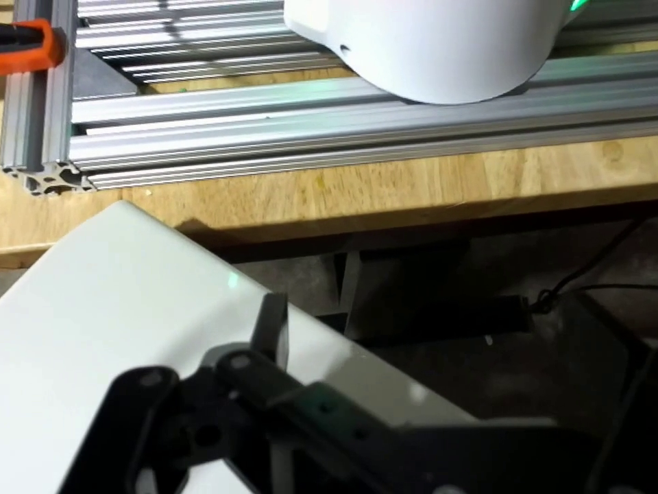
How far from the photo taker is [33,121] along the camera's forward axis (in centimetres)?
28.7

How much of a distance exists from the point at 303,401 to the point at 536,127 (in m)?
0.286

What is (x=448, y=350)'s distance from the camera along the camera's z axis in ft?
3.354

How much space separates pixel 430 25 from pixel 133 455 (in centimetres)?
23.8

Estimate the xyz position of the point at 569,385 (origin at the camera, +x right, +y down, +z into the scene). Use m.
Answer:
(0.480, 0.276, 1.002)

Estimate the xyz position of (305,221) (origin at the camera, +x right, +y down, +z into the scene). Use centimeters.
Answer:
(-1.5, -1.6, 31.5)

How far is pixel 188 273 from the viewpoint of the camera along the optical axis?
0.222 meters

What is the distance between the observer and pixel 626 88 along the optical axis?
31.8cm

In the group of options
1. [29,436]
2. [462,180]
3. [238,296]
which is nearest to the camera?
[29,436]

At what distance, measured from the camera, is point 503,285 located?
105.7 centimetres

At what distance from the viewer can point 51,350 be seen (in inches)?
7.22

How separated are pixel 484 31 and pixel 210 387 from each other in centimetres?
22.8

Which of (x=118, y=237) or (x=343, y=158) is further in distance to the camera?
(x=343, y=158)

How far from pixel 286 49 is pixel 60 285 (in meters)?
0.206

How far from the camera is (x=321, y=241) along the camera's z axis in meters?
0.354

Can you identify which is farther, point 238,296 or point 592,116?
point 592,116

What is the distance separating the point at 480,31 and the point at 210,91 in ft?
0.507

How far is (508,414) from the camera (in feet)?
3.233

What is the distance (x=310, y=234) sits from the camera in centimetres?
33.3

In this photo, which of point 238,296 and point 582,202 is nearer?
point 238,296

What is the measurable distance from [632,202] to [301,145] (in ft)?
0.833

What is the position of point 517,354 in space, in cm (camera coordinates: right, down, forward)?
(38.2, 21.8, 102.0)

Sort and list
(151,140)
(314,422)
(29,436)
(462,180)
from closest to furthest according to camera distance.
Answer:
(314,422) < (29,436) < (151,140) < (462,180)
